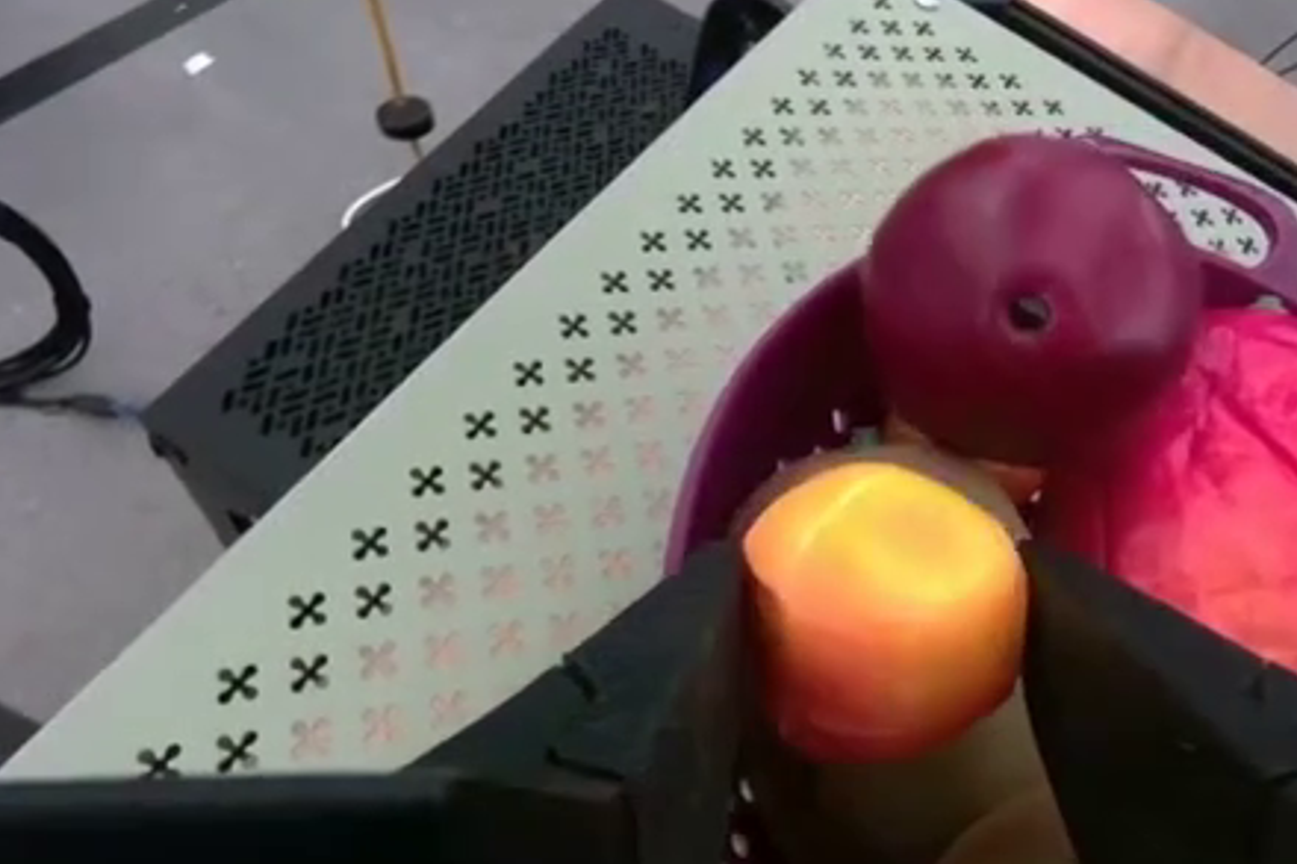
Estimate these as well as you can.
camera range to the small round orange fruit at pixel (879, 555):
4in
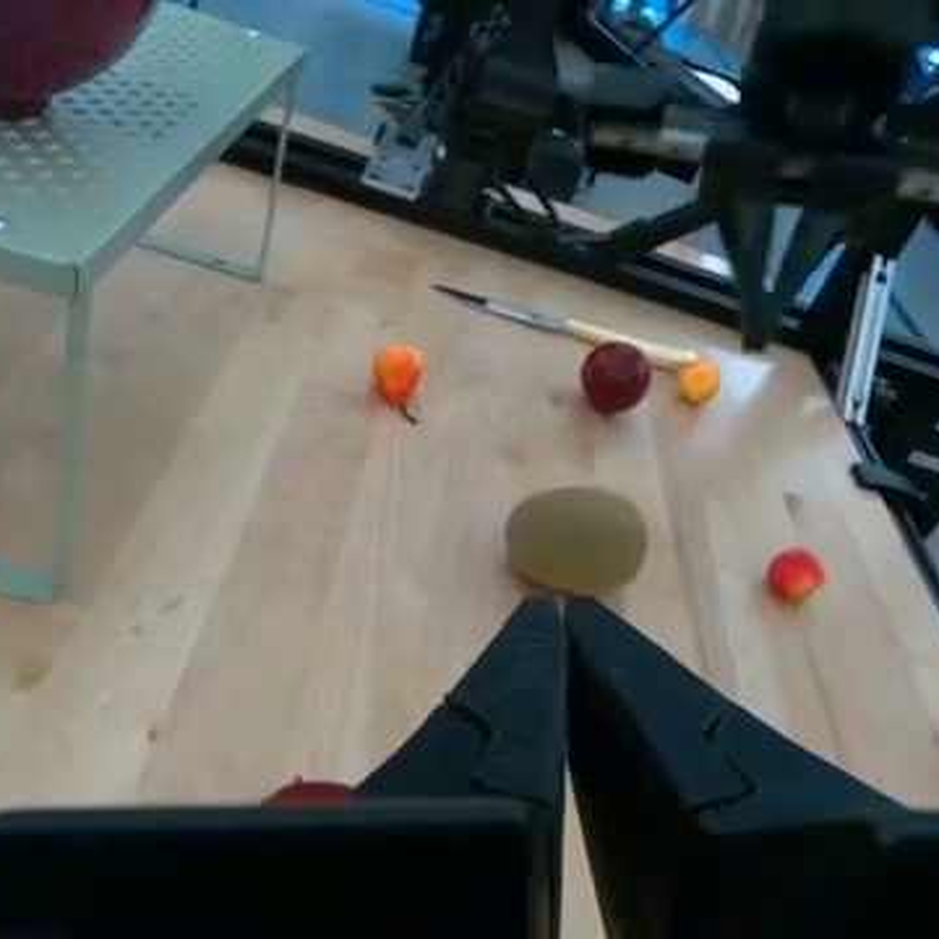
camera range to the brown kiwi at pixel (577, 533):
17in
